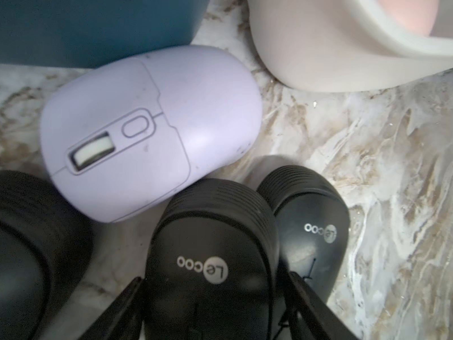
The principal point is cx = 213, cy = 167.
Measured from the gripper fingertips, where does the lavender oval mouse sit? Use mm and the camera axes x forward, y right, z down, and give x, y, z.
(-24, -20, -71)
